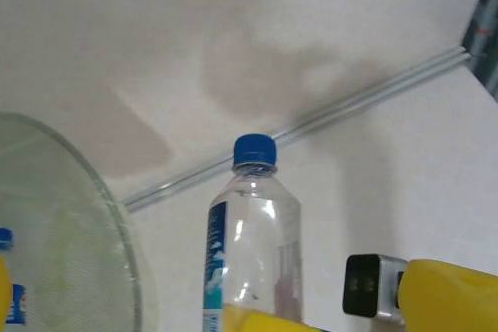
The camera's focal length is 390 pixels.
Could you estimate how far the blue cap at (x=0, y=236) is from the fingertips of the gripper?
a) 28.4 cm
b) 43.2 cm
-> b
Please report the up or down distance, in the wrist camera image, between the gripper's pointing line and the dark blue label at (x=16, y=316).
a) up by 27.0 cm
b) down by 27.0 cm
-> b
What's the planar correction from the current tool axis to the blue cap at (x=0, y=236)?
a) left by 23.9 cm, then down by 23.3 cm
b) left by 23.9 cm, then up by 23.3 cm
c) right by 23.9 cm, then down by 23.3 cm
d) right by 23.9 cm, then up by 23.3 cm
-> a
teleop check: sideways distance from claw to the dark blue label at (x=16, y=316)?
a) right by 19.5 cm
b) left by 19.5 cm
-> b
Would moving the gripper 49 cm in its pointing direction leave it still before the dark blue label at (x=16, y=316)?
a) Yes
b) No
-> b
